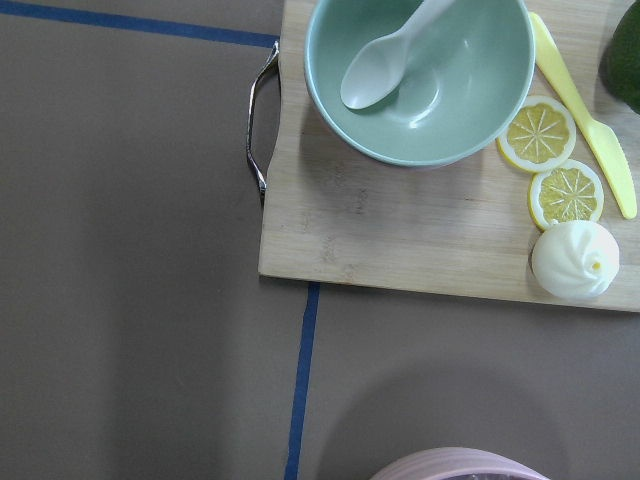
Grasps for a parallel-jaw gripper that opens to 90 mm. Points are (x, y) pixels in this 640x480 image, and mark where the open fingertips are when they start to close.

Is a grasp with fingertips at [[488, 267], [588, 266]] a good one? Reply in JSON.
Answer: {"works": false, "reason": "finger_hits_object"}

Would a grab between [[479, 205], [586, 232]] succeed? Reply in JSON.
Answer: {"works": false, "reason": "finger_hits_object"}

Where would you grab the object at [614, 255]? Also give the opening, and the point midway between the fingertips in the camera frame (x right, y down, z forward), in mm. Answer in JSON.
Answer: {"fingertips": [[560, 312], [574, 205]], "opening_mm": 80, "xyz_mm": [184, 15, 345]}

